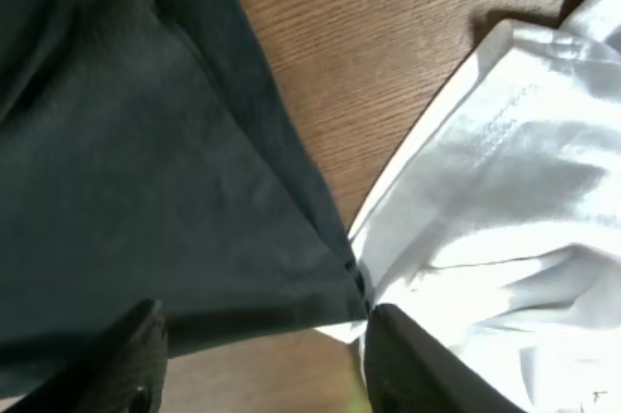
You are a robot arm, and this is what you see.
Quick check: fingertips to the dark cloth at [51, 166], along the approach axis, how far in mm?
=> 109
sideways offset the dark cloth at [51, 166] vs gripper
Give it in mm.
=> left by 90
